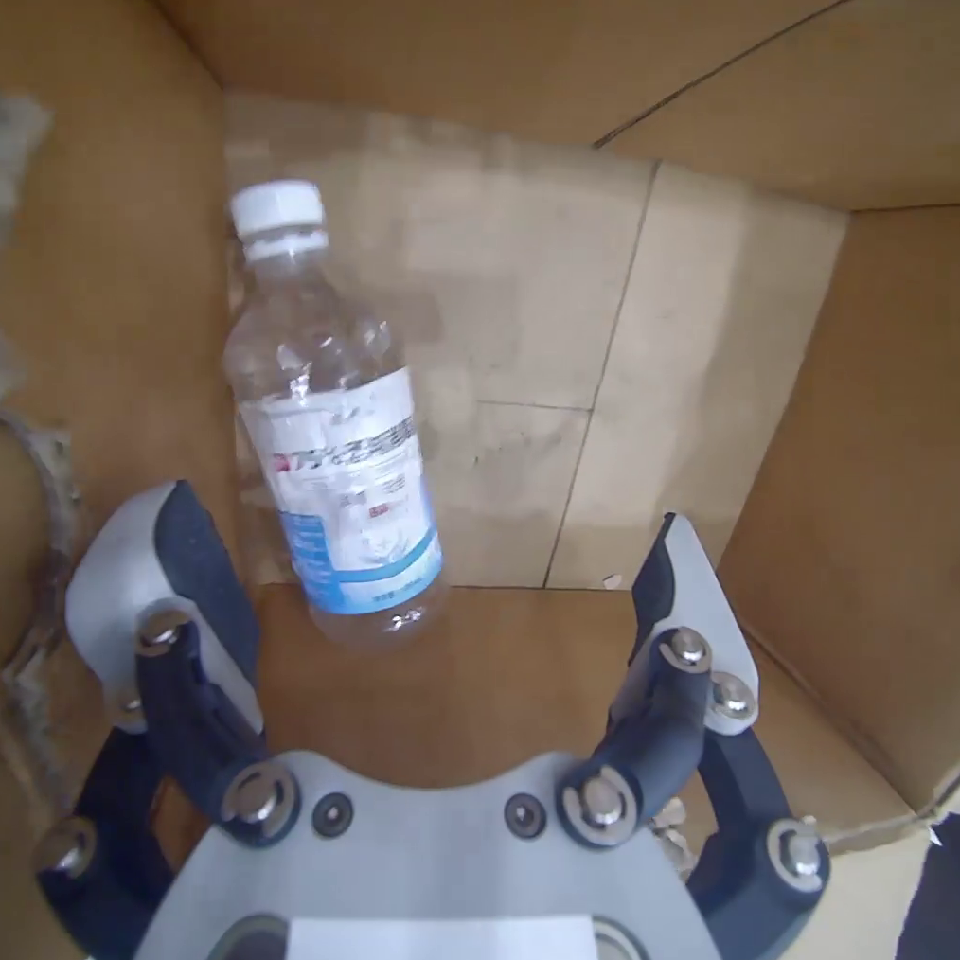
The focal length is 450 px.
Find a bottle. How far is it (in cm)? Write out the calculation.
Pixel: (318, 375)
Edge pixels: (250, 440), (409, 383)
Apparent size = √((409 − 250)² + (440 − 383)²) = 169 px
True size ≈ 6.1 cm
Depth = focal length × true size / apparent size = 450 × 6.1 / 169 = 16.2 cm
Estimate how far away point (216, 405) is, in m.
0.189
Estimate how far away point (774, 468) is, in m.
0.254
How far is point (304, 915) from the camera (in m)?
0.051
